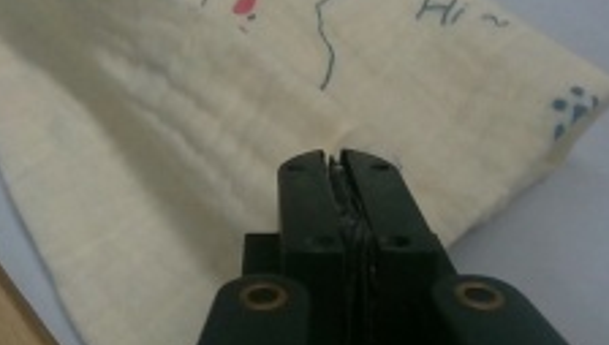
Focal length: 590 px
[request] What's the distance from my viewpoint to the spot at pixel (439, 4)?
[reply] 18.2 cm
[request] What's the spatial distance between the spot at pixel (539, 183) and the spot at pixel (354, 77)?
[reply] 5.9 cm
[request] Estimate the camera's range to the spot at pixel (539, 183).
[reply] 16.2 cm
